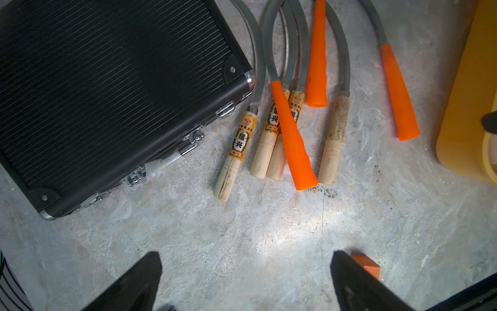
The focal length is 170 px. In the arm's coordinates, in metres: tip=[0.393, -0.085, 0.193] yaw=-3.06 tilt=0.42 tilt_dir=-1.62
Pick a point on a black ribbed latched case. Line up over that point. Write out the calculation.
Black ribbed latched case: pixel (116, 72)
Where the gripper would land: (239, 186)
Offset right in the image ~ -0.137 m
Offset up in the image ~ 0.137 m
Image right, in the arm's axes = (cos(yaw), sin(yaw)) = (cos(-3.06), sin(-3.06)) = (-0.997, -0.082)
Image up, in the arm's axes = (-sin(yaw), cos(yaw)) = (0.082, -0.997)
Move = offset right * image right + offset up * image up = -0.137 * (-0.997, -0.082) + 0.137 * (0.082, -0.997) = (0.148, -0.125) m
Target = tip + move = (0.393, -0.085) + (0.148, -0.125) = (0.541, -0.210) m
Length of the move = sqrt(0.148**2 + (-0.125)**2) = 0.194 m
Lined up before moving (within 0.02 m)? 0.194 >= 0.02, so no
